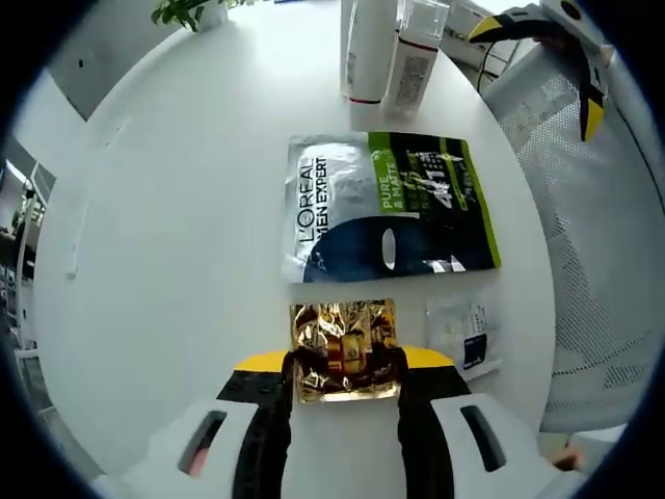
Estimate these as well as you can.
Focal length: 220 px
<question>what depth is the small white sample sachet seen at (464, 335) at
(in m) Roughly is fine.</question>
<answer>0.12 m</answer>
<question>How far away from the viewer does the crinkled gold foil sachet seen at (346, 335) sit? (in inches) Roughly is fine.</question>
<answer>5 in</answer>
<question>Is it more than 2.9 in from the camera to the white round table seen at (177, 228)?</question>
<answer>yep</answer>
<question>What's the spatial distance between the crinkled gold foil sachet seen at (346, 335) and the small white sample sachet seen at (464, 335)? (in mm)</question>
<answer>83 mm</answer>
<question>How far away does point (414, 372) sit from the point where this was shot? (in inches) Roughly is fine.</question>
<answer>3 in</answer>
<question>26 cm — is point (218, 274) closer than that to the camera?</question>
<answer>yep</answer>
